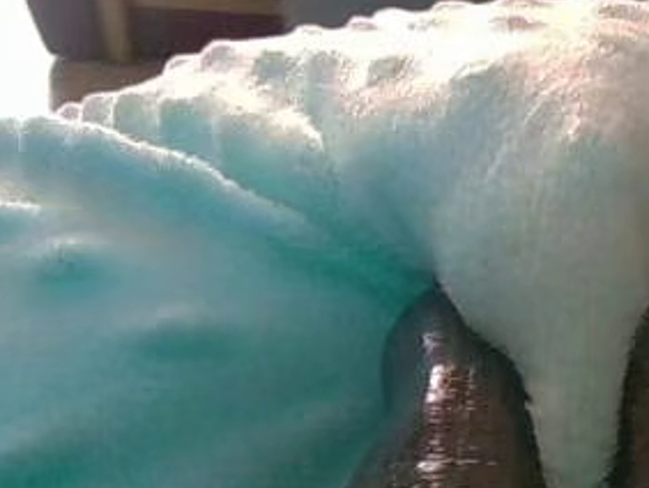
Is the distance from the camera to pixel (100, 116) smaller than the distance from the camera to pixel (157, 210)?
No

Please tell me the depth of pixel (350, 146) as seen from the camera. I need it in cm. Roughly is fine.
About 11 cm from the camera.

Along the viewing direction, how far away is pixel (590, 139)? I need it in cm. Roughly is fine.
That's 8 cm.

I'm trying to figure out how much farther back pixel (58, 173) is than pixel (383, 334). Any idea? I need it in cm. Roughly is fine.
Pixel (58, 173) is farther by 4 cm.

